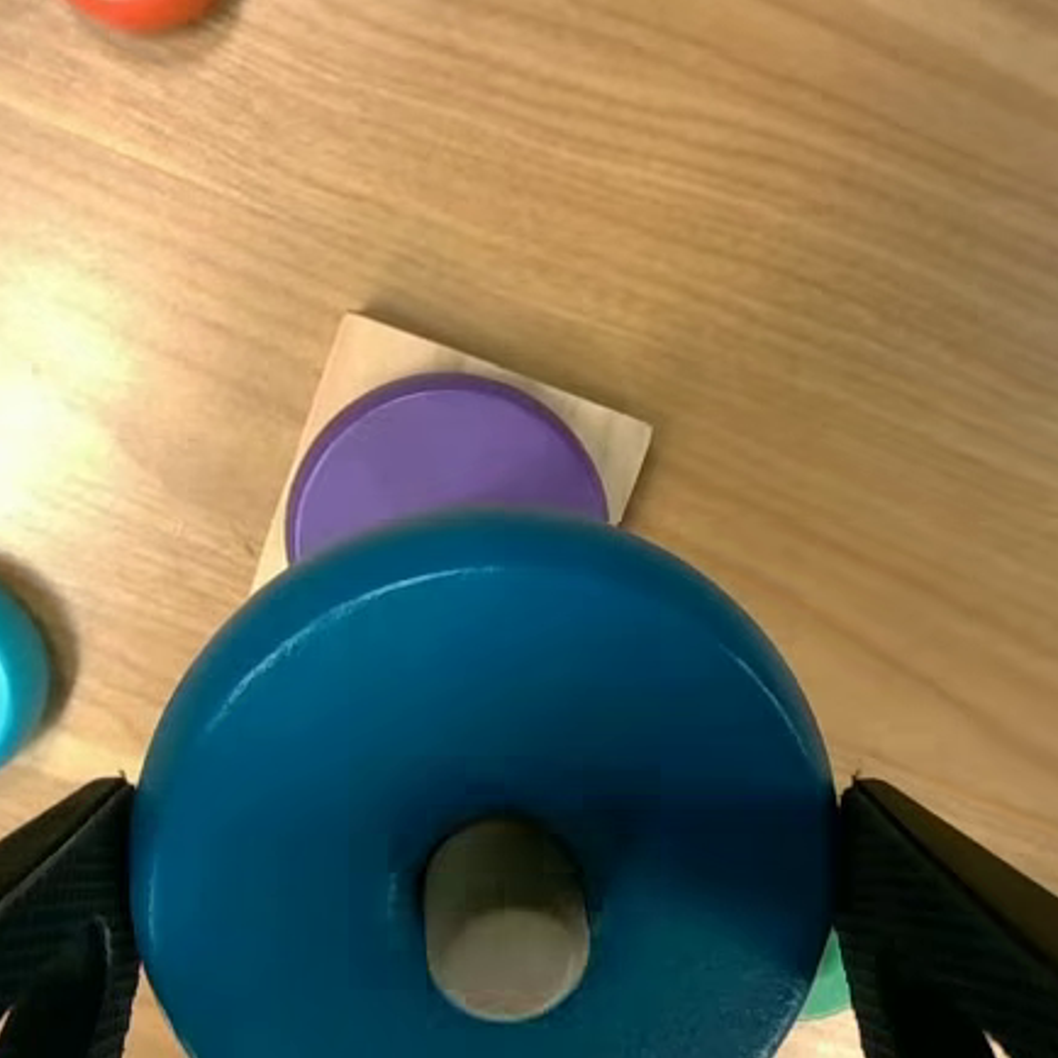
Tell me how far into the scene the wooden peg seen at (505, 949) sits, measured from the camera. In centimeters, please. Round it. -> About 7 cm from the camera.
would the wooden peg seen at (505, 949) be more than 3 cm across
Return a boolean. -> False
